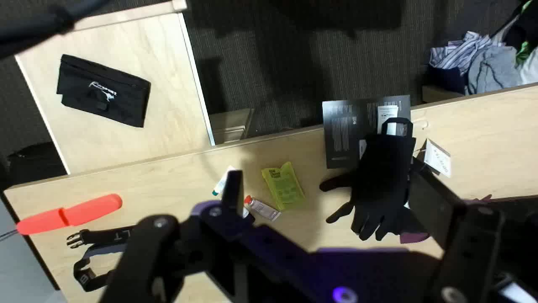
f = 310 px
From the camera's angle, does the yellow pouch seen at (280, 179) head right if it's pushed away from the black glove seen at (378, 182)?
No.

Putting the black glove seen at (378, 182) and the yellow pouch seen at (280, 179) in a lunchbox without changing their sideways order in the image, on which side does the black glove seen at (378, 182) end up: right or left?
Right.

